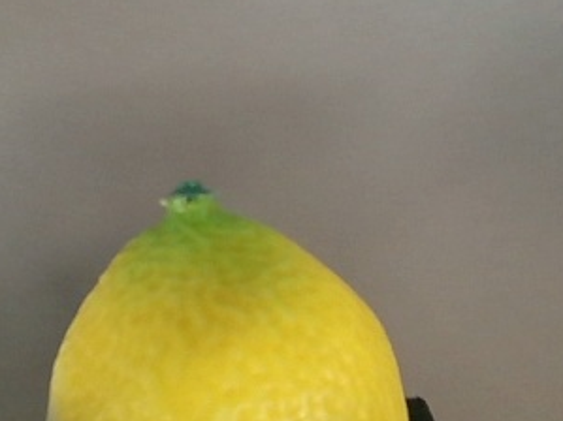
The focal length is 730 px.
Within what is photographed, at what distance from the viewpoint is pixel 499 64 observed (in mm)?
309

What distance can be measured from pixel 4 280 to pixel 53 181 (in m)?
0.052

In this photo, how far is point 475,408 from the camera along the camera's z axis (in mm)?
351

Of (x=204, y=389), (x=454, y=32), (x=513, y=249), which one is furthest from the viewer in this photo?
(x=513, y=249)

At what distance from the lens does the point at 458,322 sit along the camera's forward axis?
1.113 ft

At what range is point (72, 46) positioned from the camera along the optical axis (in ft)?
1.003

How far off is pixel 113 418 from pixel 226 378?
1.7cm

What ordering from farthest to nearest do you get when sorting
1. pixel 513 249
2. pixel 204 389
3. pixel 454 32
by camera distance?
1. pixel 513 249
2. pixel 454 32
3. pixel 204 389

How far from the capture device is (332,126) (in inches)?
12.42

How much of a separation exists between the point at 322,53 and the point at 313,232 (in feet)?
0.260

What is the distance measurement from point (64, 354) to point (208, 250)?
2.7cm

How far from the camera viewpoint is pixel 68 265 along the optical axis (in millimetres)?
330

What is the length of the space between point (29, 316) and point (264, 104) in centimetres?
14.4

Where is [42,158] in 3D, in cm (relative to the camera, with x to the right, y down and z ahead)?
(-10.4, -2.3, 31.8)

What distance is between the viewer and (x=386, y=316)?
0.338m

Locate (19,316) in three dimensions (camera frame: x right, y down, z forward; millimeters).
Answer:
(-118, 48, 336)

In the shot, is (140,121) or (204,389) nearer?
(204,389)

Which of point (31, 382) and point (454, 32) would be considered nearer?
point (454, 32)

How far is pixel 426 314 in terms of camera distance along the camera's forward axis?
33.8 centimetres

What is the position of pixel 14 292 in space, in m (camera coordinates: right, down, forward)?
(-0.120, 0.036, 0.333)

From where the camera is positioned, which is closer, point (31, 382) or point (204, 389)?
point (204, 389)

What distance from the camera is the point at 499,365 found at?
0.345m
